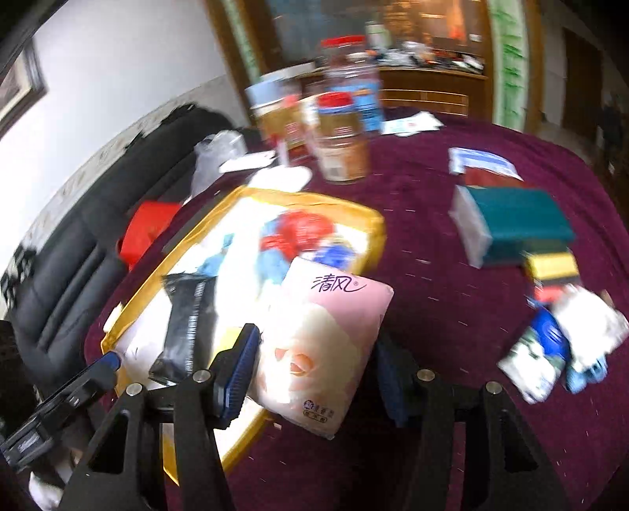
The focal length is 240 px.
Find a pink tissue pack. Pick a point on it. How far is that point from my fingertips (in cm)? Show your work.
Where the fingertips would meet: pixel (315, 331), depth ~ 12.9 cm
Pink tissue pack: pixel (322, 346), depth ~ 9.2 cm
Ahead = object depth - fingertip depth = 9.2 - 12.9 = -3.7 cm
Right of the fingertips ~ 0.3 cm
Down from the fingertips ~ -0.4 cm
Distance = sqrt(ahead**2 + right**2 + down**2) = sqrt((-3.7)**2 + 0.3**2 + (-0.4)**2) = 3.7 cm
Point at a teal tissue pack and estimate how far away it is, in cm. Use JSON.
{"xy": [511, 224], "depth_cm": 17.7}
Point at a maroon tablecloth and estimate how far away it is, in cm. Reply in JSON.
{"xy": [452, 295], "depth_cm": 20.6}
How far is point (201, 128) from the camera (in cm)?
112.4
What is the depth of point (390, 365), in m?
0.080
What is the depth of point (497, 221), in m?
0.182
